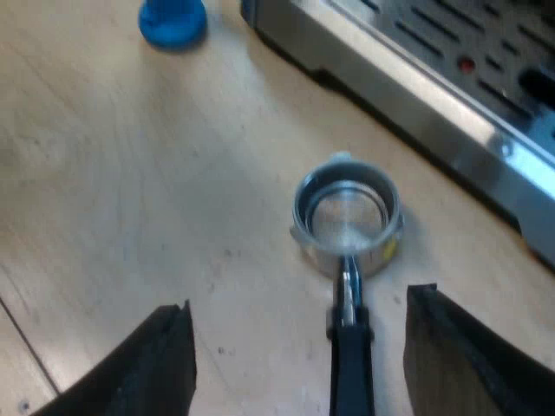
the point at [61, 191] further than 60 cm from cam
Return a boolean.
False

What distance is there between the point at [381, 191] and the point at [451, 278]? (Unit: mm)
67 mm.

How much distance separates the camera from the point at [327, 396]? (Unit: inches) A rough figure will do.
11 in.

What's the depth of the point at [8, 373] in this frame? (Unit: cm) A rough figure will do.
30 cm.

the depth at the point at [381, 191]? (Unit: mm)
306 mm.

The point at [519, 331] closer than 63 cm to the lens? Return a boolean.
True

